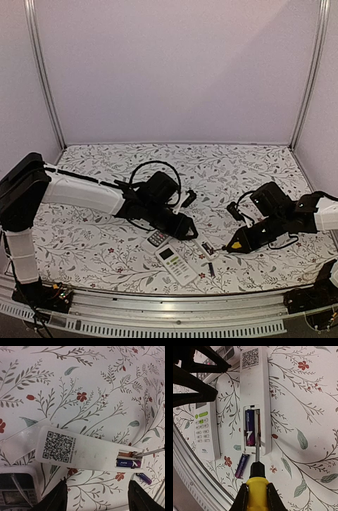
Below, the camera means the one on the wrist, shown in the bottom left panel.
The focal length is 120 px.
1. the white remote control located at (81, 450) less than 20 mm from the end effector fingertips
no
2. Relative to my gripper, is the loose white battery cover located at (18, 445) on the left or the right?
I'm going with left.
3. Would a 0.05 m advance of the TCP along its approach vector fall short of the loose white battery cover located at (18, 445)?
no
